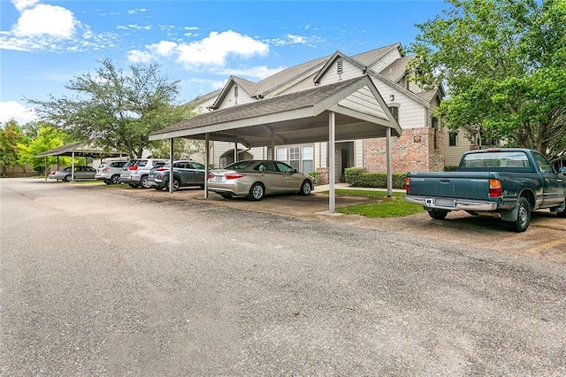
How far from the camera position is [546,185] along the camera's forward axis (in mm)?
6984

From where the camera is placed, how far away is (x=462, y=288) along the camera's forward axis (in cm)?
342

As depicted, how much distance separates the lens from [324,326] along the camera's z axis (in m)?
2.62

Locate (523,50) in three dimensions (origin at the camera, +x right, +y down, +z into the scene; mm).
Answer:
(9315, -5315, 11680)

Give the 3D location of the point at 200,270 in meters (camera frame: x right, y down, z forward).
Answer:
(-1.11, 1.10, 4.07)

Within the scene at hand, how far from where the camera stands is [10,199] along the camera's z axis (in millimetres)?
13445

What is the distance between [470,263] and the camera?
4312 millimetres

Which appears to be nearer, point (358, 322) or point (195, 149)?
point (358, 322)

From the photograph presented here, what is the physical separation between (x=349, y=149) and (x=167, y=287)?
19.1 metres

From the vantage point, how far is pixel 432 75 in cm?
1617

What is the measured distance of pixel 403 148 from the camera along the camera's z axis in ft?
57.6

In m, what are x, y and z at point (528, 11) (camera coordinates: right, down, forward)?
(9.99, -7.22, 12.30)

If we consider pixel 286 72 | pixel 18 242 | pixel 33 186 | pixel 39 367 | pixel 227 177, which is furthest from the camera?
pixel 286 72

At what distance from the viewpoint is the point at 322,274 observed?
3869 millimetres

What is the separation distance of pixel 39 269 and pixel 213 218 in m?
4.24

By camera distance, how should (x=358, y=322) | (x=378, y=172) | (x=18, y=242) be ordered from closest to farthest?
(x=358, y=322)
(x=18, y=242)
(x=378, y=172)

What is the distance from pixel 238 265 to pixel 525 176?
6.31m

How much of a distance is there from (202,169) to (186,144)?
535 inches

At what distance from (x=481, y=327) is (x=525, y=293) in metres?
1.19

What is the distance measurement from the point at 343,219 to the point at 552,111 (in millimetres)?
11310

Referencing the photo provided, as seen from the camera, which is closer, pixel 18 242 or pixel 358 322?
pixel 358 322

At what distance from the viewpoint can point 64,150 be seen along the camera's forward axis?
89.0 ft

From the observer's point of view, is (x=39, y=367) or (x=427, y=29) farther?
(x=427, y=29)
